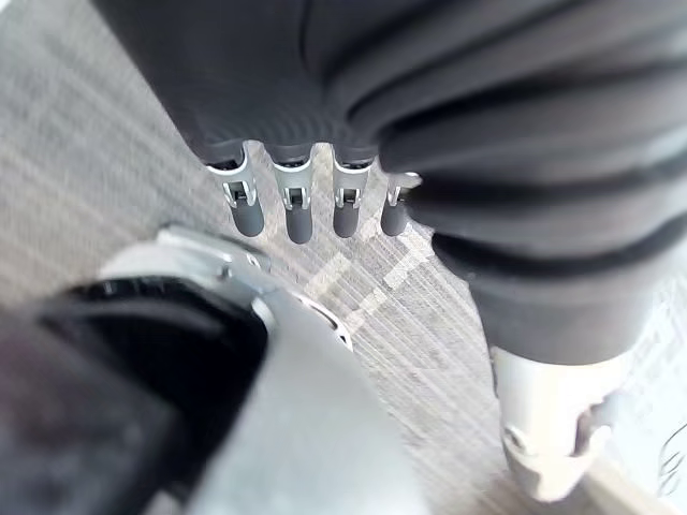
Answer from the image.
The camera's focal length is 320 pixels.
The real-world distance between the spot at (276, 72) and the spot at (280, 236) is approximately 54.7 cm.
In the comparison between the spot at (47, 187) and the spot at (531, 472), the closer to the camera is the spot at (531, 472).
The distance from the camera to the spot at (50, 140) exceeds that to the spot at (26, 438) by 36.3 cm.
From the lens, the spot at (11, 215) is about 51.0 cm away.
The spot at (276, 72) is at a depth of 6.7 cm.
